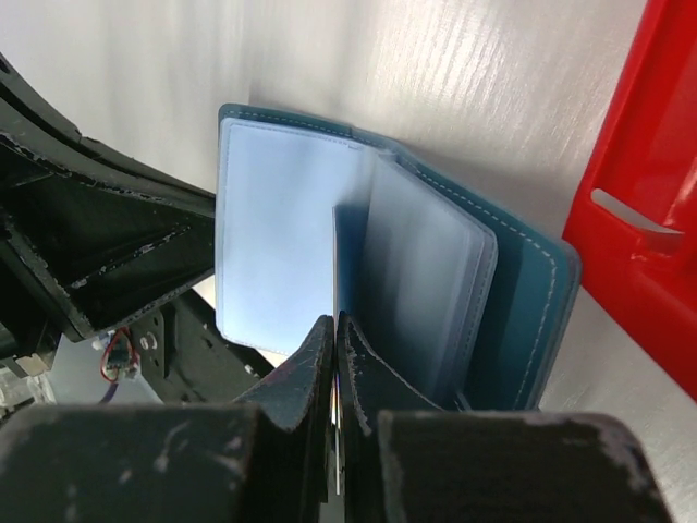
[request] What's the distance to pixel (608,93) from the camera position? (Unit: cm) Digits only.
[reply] 10.1
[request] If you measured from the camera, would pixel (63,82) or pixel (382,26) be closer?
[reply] pixel (382,26)
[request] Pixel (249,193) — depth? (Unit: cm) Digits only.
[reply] 16.2
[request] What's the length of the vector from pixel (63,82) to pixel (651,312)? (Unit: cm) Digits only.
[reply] 39.7
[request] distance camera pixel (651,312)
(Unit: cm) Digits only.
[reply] 6.2
